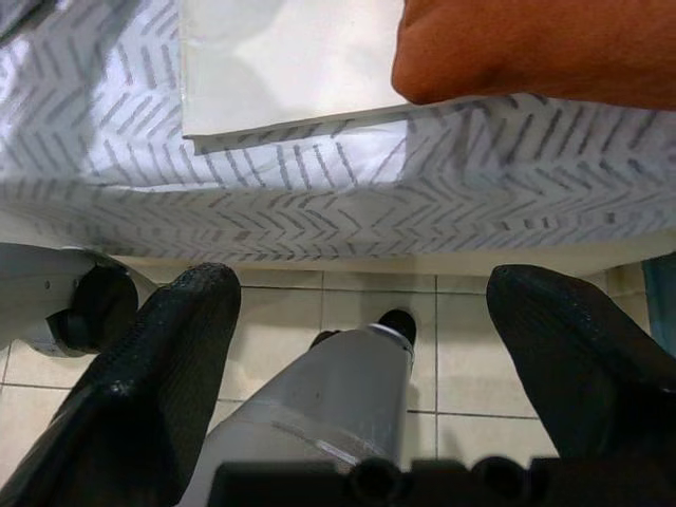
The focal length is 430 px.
Need depth of the spot at (119, 83) from the camera. I need it in inches.
Answer:
11.5
What's farther from the viewpoint: the spot at (349, 244) or the spot at (651, 15)?
Answer:
spot at (349, 244)
Is it the spot at (171, 377) or the spot at (163, 57) that's farther from the camera?
Answer:
spot at (163, 57)
i need the depth for the spot at (550, 225)
I need it in inches.
Answer:
13.6
The spot at (651, 15) from the spot at (171, 377), distance (inches)?
Answer:
8.1
